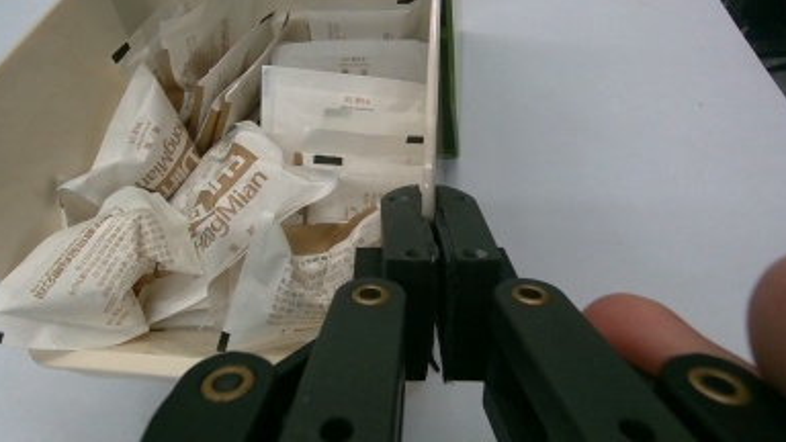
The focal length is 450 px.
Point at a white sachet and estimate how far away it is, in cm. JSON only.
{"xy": [62, 303], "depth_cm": 13.1}
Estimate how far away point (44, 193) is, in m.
0.15
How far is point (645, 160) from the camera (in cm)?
21.6
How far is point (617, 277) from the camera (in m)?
0.18
